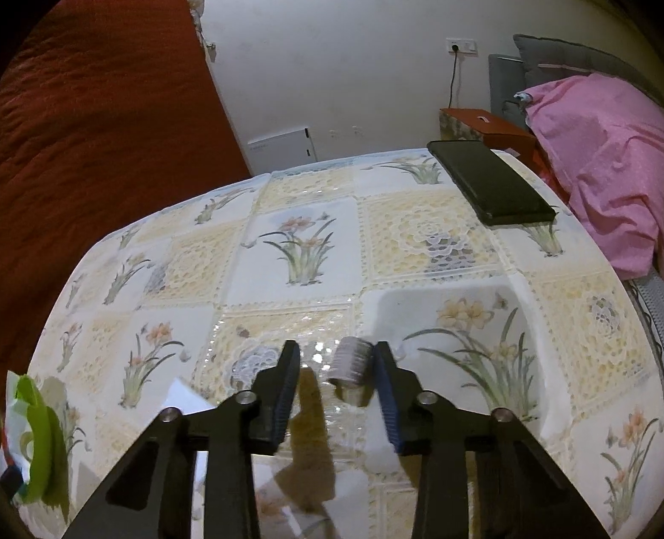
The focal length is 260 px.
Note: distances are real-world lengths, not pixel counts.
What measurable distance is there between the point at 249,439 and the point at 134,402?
0.144 m

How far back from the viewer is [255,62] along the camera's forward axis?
1094 millimetres

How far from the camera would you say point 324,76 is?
1151 mm

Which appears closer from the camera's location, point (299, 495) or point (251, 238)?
point (299, 495)

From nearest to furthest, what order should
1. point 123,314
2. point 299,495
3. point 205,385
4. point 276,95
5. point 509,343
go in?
point 299,495 < point 509,343 < point 205,385 < point 123,314 < point 276,95

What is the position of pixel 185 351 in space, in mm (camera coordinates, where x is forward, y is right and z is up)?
(152, -101, -55)

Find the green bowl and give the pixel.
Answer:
[37, 438]

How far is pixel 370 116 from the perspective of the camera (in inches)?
51.03

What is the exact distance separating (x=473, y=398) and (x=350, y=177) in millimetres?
223

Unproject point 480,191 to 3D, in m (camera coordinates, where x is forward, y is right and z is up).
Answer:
(0.190, 0.126, 0.068)

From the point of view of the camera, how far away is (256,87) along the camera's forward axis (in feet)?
3.977

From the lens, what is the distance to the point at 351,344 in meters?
0.116

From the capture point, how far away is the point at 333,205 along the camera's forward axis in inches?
8.86

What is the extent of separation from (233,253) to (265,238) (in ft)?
0.101

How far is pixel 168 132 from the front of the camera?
0.853 metres

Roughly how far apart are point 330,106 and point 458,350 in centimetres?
151.5

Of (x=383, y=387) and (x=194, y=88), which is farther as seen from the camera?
(x=194, y=88)

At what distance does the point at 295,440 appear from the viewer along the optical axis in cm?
10.5
